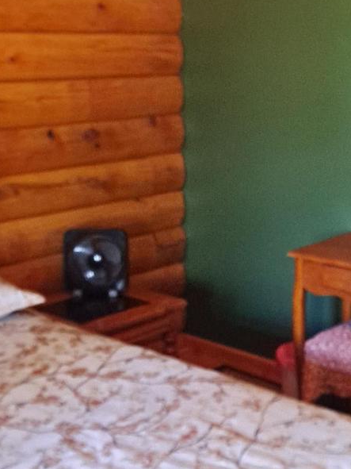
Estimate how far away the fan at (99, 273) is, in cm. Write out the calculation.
Endpoints: (95, 228), (95, 318)
True size ≈ 35.7 cm
Size in pixels = 318 - 228 = 90 px
Focal length ≈ 880 px
Depth = focal length × true size / size in pixels = 880 × 35.7 / 90 = 349.1 cm
